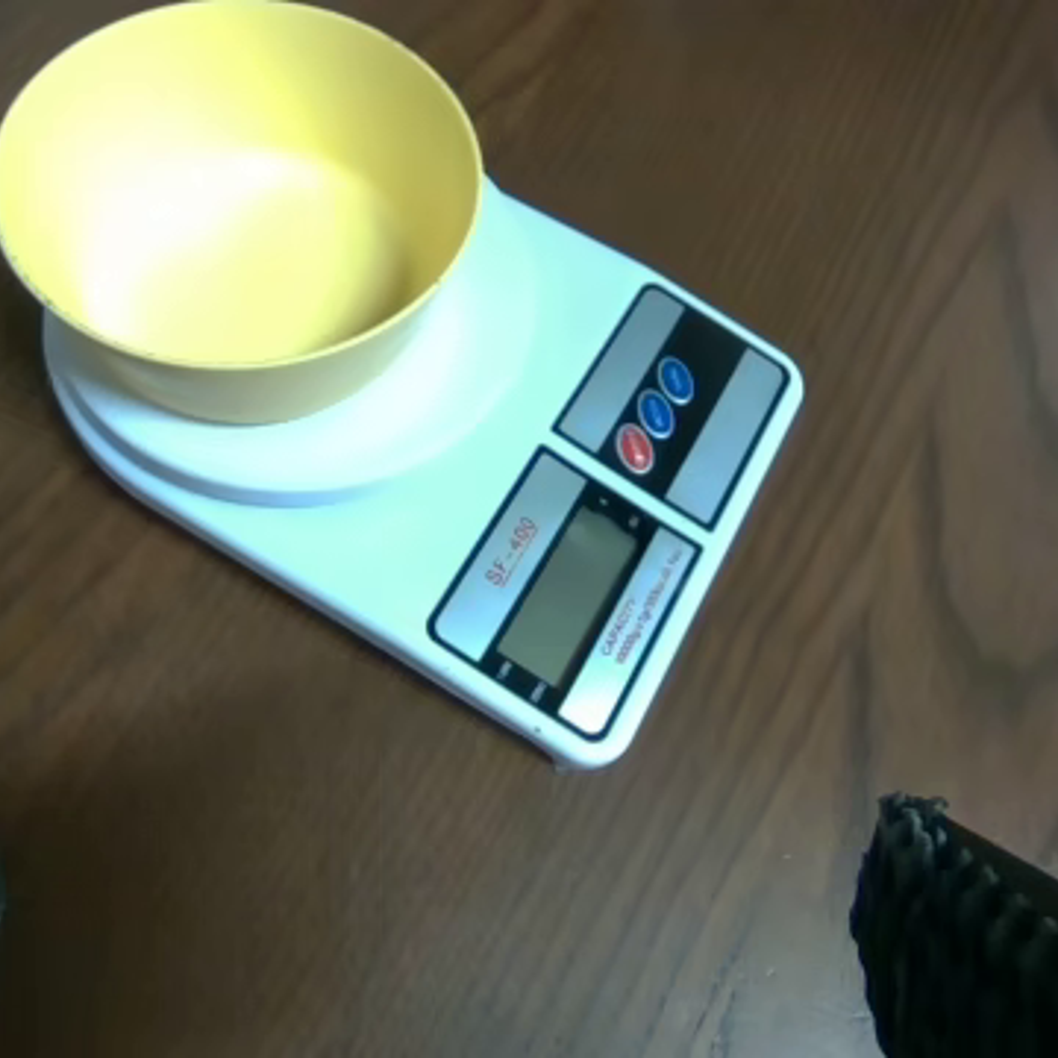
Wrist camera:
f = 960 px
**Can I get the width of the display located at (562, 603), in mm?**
19

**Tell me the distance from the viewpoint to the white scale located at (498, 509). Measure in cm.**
26.6

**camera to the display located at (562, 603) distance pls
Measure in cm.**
26.0

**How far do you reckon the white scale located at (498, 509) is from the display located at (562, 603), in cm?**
3.2

